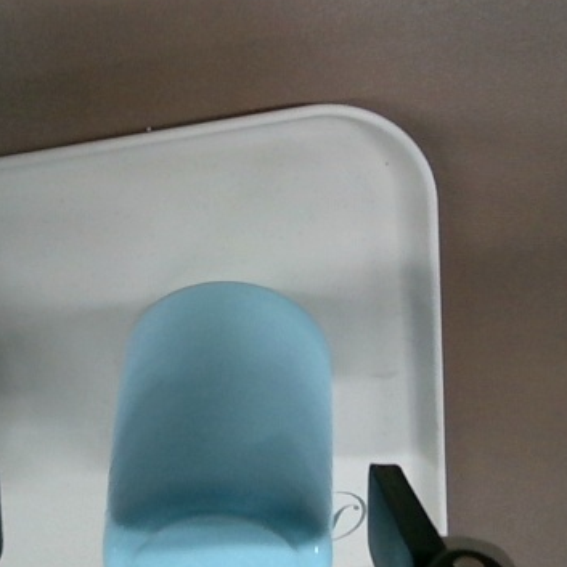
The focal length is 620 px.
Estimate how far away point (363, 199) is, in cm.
19.6
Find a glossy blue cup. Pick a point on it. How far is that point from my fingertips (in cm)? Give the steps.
Where the fingertips would meet: pixel (187, 478), depth ≈ 16.4 cm
Glossy blue cup: pixel (219, 497), depth ≈ 13.4 cm
Ahead = object depth − fingertip depth = 13.4 − 16.4 = -3.0 cm
Right of the fingertips ≈ 0.9 cm
Down from the fingertips ≈ -0.7 cm
Straight-line distance = √(ahead² + right² + down²) = √((-3.0)² + 0.9² + (-0.7)²) = 3.2 cm
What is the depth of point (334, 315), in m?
0.213
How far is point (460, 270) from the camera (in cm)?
20.8
